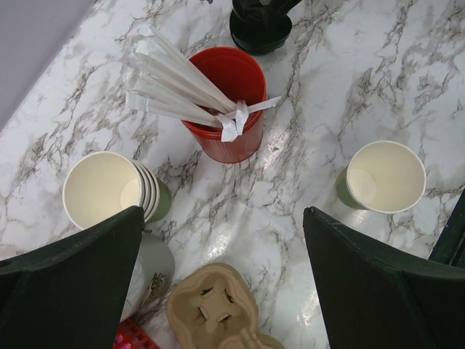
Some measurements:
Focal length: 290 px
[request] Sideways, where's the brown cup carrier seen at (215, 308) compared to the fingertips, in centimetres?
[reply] Left: 2.0 cm
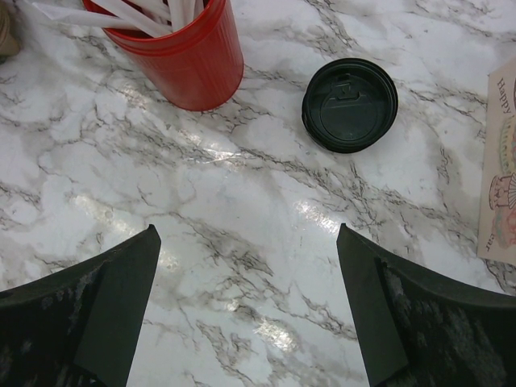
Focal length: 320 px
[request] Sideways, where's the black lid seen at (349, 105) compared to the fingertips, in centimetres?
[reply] Right: 10.1 cm
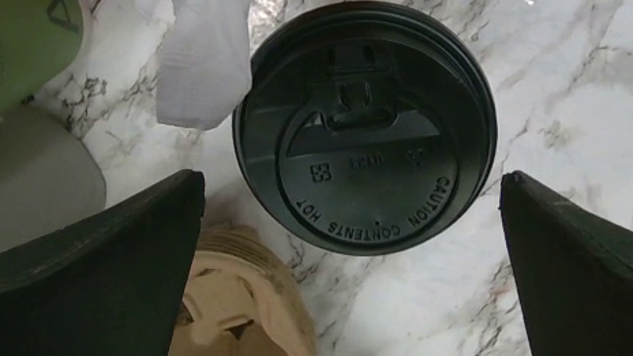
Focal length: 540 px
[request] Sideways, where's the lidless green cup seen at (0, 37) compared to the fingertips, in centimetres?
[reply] Left: 12.9 cm
